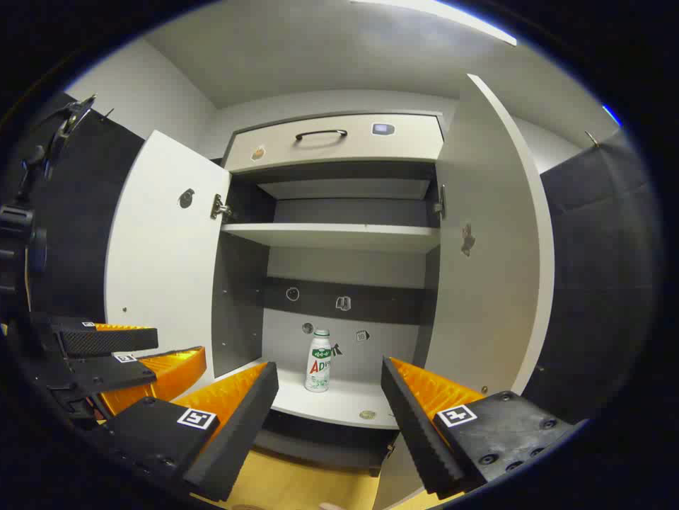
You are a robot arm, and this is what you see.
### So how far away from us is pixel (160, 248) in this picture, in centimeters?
30.6 centimeters

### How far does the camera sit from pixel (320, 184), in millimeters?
565 millimeters

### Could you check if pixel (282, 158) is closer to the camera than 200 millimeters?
no

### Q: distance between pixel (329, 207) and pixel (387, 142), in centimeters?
33.2 centimeters

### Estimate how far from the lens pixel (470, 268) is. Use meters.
0.220 meters

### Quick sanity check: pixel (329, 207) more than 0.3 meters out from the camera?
yes

